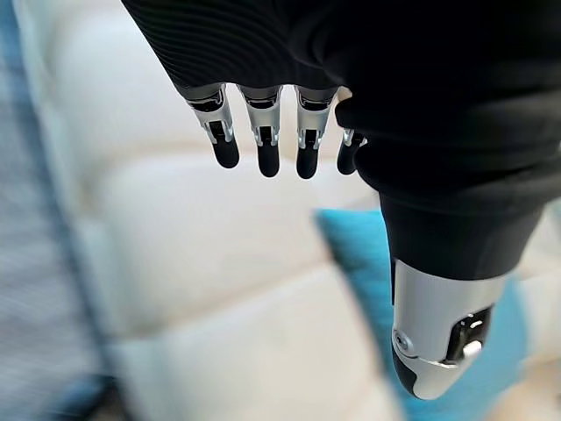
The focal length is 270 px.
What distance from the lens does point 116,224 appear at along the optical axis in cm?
35.8

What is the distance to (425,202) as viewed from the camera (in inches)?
2.00

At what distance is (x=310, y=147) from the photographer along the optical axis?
0.174 m

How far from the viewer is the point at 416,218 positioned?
0.179ft

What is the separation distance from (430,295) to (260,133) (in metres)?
0.139

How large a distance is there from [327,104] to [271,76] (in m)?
0.061

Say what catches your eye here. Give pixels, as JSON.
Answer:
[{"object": "blue cushion", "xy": [498, 370]}]

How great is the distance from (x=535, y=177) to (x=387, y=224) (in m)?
0.027

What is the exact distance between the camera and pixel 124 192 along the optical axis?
0.333m

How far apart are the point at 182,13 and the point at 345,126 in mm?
47

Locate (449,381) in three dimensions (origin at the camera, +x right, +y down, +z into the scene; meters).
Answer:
(0.046, 0.044, 0.076)

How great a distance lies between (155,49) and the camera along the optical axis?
8.0 centimetres

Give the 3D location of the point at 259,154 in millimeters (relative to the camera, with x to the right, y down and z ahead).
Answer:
(-18, -50, 190)

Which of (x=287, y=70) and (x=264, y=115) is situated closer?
(x=287, y=70)

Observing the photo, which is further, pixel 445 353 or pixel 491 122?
pixel 445 353

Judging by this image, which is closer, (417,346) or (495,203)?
(495,203)

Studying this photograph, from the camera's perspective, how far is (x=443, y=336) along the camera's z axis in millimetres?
67

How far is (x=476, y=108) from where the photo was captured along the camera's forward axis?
0.136ft
